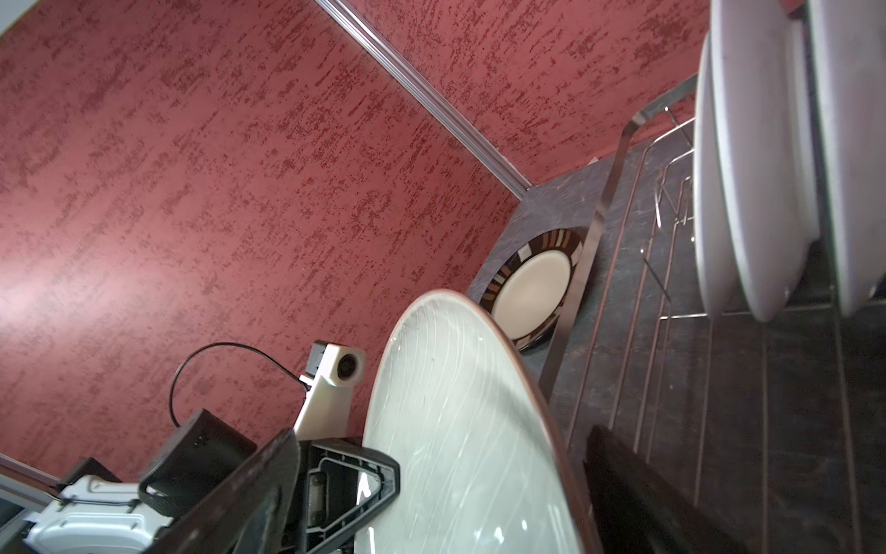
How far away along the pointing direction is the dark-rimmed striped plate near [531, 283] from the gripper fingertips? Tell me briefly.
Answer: Looks like 368 mm.
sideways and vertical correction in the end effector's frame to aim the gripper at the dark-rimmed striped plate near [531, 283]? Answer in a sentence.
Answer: Move the gripper 154 mm right and 153 mm down.
